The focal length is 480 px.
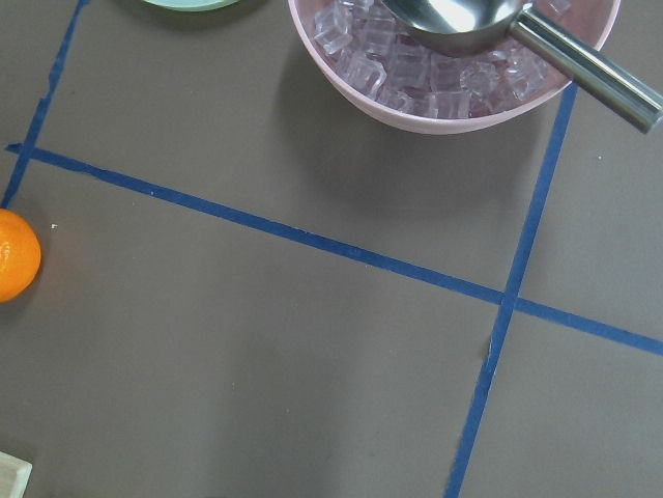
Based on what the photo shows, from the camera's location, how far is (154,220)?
37.8 centimetres

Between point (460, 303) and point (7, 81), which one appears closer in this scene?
point (460, 303)

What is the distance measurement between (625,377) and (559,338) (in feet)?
0.173

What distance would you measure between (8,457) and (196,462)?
147 mm

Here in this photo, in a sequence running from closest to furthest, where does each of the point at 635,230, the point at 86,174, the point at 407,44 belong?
the point at 407,44 < the point at 635,230 < the point at 86,174

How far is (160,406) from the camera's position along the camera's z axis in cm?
36.4

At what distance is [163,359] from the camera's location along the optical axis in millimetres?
367

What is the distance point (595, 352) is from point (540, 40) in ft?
0.724

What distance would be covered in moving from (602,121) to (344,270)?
226mm

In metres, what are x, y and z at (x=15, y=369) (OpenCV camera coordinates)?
(-0.249, 0.096, 0.374)

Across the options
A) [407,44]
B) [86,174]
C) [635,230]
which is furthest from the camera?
[86,174]

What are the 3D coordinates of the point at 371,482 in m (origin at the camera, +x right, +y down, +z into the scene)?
(0.028, 0.172, 0.350)

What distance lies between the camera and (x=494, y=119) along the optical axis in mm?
273

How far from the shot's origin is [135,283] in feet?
1.228

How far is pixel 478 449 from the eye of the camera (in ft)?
1.138

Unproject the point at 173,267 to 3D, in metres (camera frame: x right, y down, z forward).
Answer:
(-0.124, 0.015, 0.373)

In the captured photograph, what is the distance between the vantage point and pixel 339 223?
368mm

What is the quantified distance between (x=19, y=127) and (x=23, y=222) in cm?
8.7

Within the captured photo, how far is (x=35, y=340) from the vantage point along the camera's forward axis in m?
0.375

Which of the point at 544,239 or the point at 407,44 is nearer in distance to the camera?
the point at 407,44

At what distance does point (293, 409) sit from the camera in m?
0.358

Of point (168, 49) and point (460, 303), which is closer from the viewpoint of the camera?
point (460, 303)

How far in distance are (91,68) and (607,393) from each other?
1.549 feet
